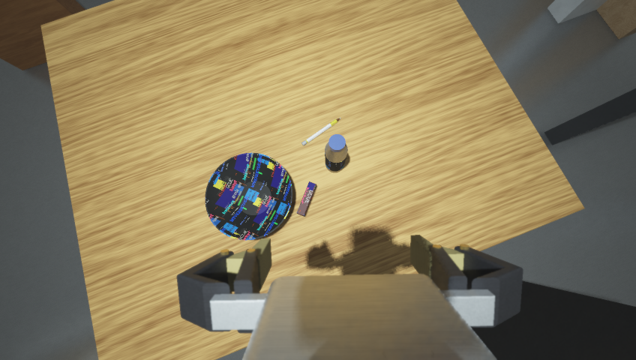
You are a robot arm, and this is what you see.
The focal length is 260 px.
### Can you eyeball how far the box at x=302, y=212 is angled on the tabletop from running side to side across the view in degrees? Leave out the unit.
69

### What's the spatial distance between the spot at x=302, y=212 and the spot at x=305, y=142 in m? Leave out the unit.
0.166

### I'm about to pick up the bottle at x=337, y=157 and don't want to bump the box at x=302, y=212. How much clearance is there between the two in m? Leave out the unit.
0.045

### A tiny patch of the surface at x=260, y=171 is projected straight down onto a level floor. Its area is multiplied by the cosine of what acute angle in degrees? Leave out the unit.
39

